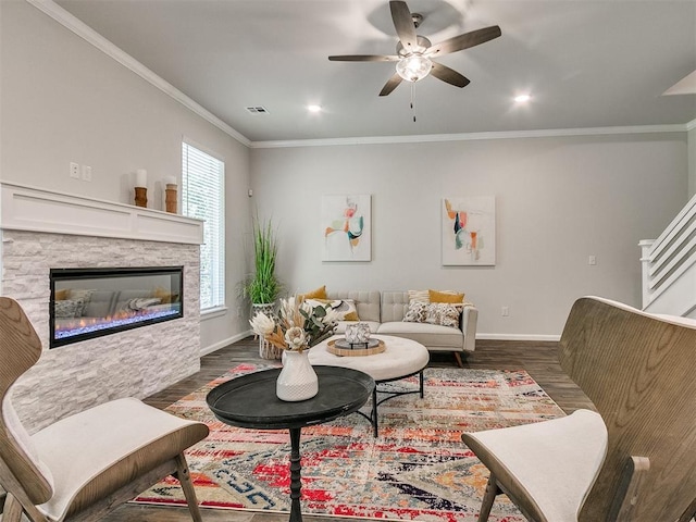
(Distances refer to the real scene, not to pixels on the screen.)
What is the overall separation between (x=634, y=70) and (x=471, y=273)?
2.84 metres

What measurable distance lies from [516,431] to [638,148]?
5.41m

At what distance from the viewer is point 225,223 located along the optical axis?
517 centimetres

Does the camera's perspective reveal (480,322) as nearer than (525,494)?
No

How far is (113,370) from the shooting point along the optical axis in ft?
9.61

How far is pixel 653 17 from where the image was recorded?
2830mm

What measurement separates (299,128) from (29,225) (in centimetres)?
352

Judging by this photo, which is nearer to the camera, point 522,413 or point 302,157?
point 522,413

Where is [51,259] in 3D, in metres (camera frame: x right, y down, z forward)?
(-1.87, -0.01, 2.47)

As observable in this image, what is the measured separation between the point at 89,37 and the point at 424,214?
13.6 feet

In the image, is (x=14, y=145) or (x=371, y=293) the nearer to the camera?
(x=14, y=145)

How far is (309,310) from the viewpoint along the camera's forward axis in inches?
62.7

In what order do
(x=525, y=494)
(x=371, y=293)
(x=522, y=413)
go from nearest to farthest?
(x=525, y=494) < (x=522, y=413) < (x=371, y=293)

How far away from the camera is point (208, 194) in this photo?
4.79m

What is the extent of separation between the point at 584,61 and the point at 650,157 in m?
2.63

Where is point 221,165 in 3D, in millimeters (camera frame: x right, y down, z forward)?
(-1641, -1232, 5074)

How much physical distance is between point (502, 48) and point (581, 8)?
1.99 ft

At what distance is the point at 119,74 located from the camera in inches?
129

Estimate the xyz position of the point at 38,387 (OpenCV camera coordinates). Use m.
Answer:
(-1.84, 0.75, 2.33)

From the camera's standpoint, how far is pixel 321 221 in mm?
5766

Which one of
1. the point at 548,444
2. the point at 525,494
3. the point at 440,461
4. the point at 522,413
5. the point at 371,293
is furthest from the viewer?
the point at 371,293

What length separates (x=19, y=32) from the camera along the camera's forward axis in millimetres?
2467

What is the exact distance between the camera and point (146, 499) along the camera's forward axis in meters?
1.86
